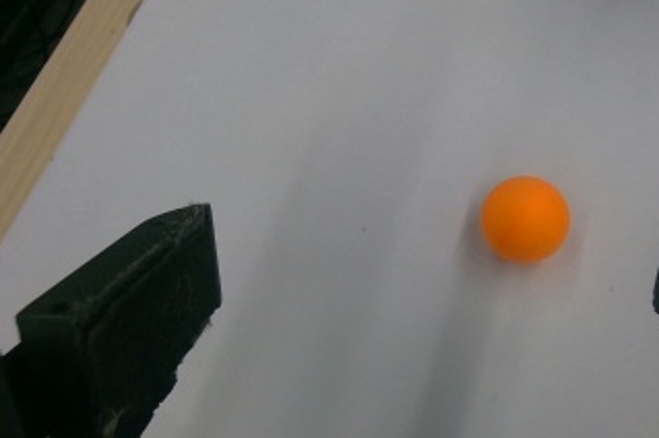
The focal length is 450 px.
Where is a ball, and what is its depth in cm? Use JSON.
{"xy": [525, 217], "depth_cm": 19.3}
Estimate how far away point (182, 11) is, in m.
0.347
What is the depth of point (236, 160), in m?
0.284
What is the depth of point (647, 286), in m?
0.206
